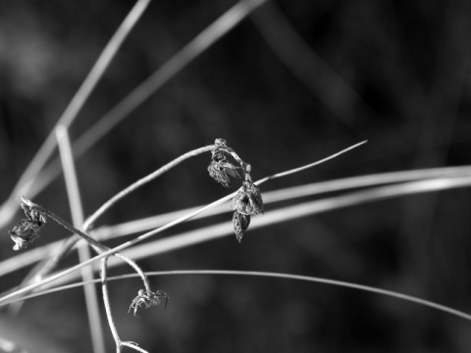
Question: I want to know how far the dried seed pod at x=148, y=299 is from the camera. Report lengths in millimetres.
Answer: Roughly 166 mm

